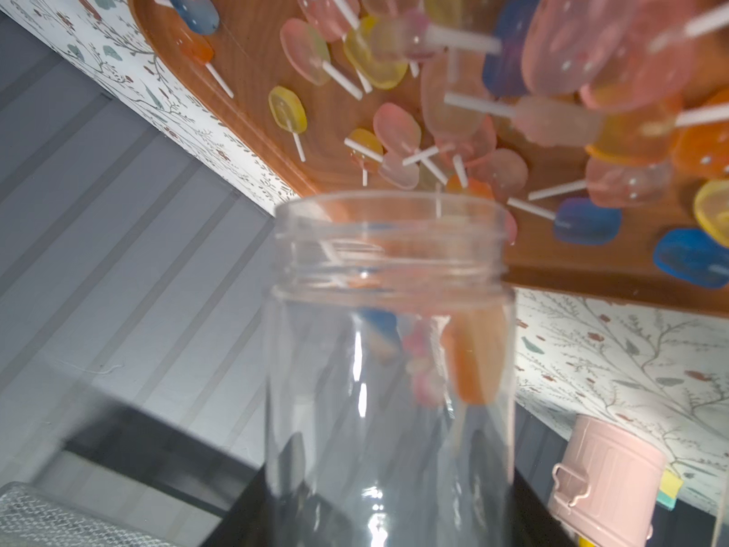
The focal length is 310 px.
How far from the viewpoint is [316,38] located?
0.123 m

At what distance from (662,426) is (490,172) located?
0.308 metres

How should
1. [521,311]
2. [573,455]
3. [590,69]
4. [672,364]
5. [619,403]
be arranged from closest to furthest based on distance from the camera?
[590,69] < [672,364] < [521,311] < [619,403] < [573,455]

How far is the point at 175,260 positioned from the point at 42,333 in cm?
14.2

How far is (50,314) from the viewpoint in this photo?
0.355m

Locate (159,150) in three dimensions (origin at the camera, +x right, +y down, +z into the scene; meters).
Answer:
(-0.252, -0.143, 0.397)

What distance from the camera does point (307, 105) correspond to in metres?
0.169

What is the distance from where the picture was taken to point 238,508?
6.6cm

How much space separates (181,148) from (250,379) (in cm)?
29.1

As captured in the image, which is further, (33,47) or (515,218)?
(33,47)

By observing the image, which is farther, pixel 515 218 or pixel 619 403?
pixel 619 403

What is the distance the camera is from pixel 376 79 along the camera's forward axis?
121 millimetres

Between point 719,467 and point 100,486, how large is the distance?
635 mm

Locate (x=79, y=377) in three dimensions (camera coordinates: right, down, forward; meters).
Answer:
(-0.312, 0.107, 0.360)

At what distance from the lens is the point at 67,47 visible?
324 millimetres

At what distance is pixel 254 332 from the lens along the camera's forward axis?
42.1 centimetres

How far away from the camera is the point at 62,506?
12.97 inches

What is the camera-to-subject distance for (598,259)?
0.442 ft

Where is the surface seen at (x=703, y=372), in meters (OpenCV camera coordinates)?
(0.199, 0.054, 0.166)

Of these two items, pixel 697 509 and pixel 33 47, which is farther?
pixel 697 509

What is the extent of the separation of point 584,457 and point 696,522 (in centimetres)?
36.3

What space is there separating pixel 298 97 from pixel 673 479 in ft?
1.882

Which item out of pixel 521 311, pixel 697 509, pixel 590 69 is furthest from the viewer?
pixel 697 509
